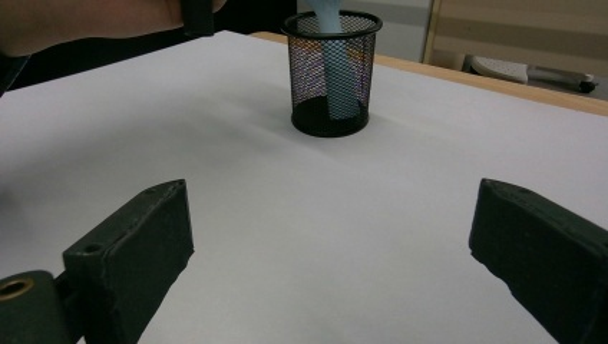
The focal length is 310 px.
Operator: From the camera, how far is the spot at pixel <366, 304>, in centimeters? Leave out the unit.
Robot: 17.2
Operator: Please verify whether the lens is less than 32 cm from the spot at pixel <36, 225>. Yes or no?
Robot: Yes
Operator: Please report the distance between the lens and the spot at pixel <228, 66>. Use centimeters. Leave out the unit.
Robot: 48.4
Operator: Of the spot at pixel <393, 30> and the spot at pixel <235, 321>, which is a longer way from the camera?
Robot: spot at pixel <393, 30>
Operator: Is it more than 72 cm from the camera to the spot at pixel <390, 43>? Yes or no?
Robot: Yes
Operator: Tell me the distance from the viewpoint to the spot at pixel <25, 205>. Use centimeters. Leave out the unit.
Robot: 24.9
